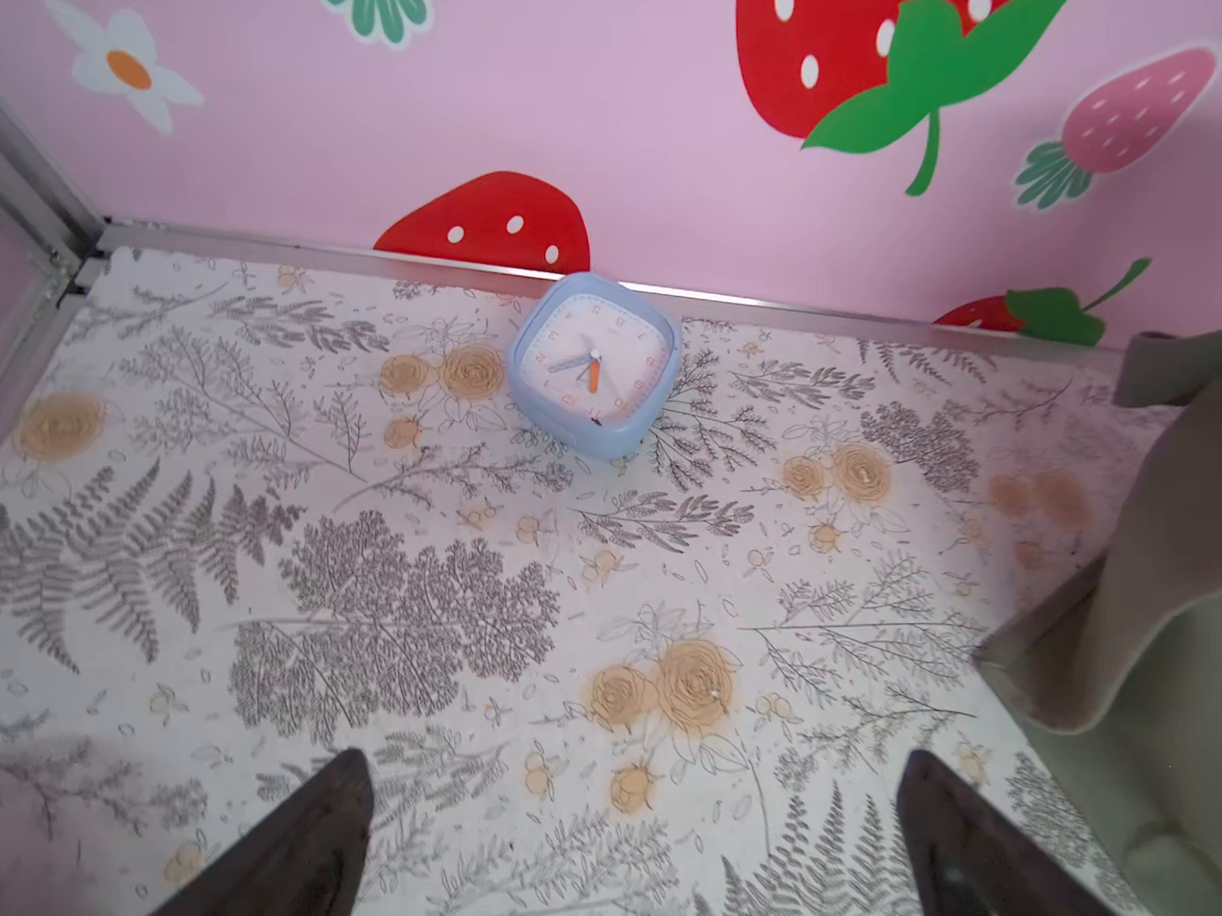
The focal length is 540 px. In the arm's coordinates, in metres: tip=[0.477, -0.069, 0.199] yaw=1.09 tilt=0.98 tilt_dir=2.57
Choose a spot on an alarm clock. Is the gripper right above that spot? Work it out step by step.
Alarm clock: at (594, 362)
Going straight down, the gripper lands at: (587, 781)
Error right in the picture ≈ -0.008 m
Error up in the picture ≈ 0.201 m
Picture right, in the arm's axes = (cos(yaw), sin(yaw)) = (cos(1.09), sin(1.09)) = (0.462, 0.887)
Picture up, in the arm's axes = (-sin(yaw), cos(yaw)) = (-0.887, 0.462)
Move = error right × picture right + error up × picture up = -0.008 × (0.462, 0.887) + 0.201 × (-0.887, 0.462) = (-0.182, 0.086) m
New position = tip + move = (0.477, -0.069) + (-0.182, 0.086) = (0.295, 0.017) m
Length of the move = √((-0.182)² + 0.086²) = 0.201 m
Lined up (within 0.02 m)? 0.201 ≥ 0.02, so no
